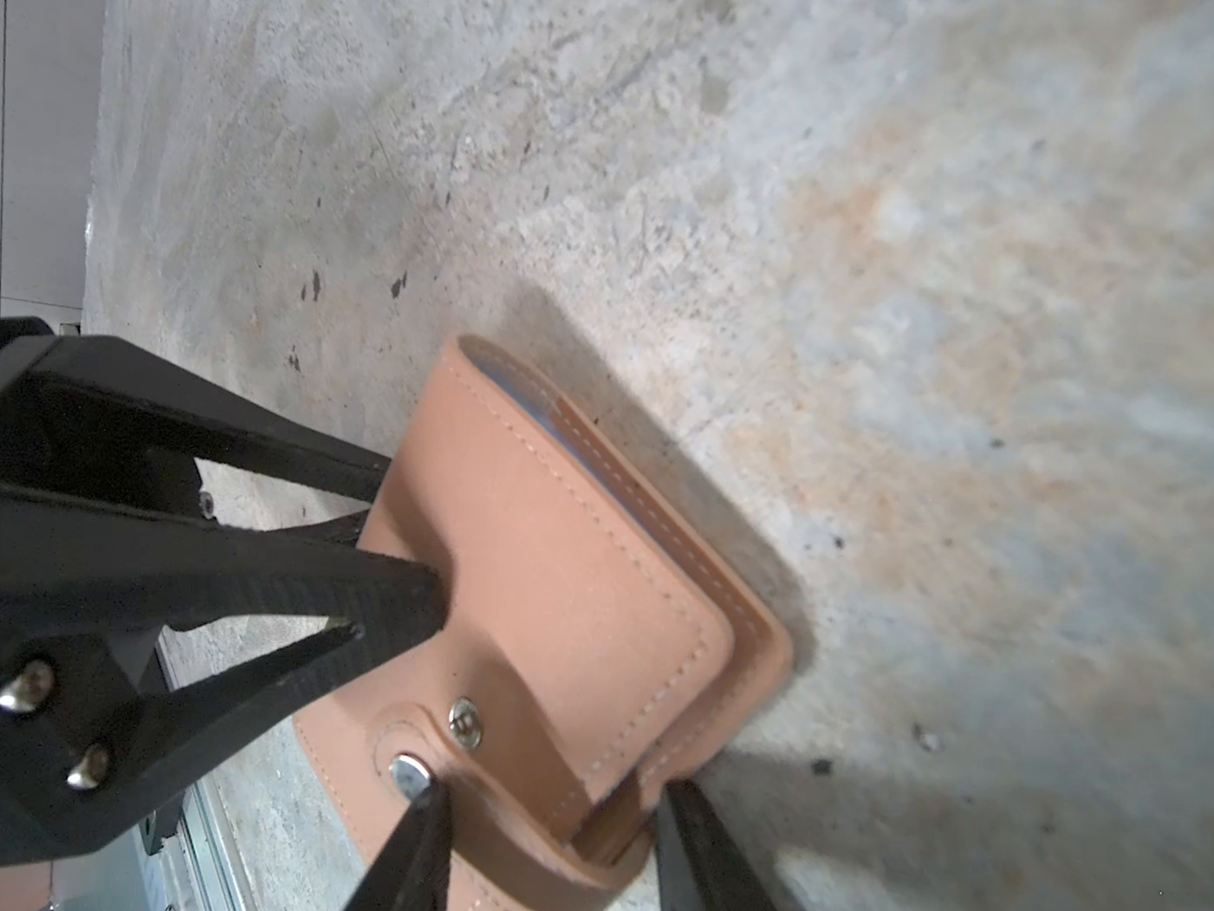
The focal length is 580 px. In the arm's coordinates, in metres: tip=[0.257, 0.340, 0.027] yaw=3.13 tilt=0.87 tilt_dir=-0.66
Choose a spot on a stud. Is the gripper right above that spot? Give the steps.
Stud: pixel (464, 724)
Where the gripper would land: (548, 820)
Offset right in the picture: about -0.018 m
Offset up in the picture: about 0.011 m
Picture right, in the arm's axes = (cos(yaw), sin(yaw)) = (cos(3.13), sin(3.13)) = (-1.000, 0.012)
Picture up, in the arm's axes = (-sin(yaw), cos(yaw)) = (-0.012, -1.000)
Move = offset right * picture right + offset up * picture up = -0.018 * (-1.000, 0.012) + 0.011 * (-0.012, -1.000) = (0.018, -0.011) m
Goal = tip + move = (0.257, 0.340) + (0.018, -0.011) = (0.275, 0.329) m
Length of the move = sqrt(0.018^2 + (-0.011)^2) = 0.021 m
Lined up (within 0.02 m)? 0.021 >= 0.02, so no
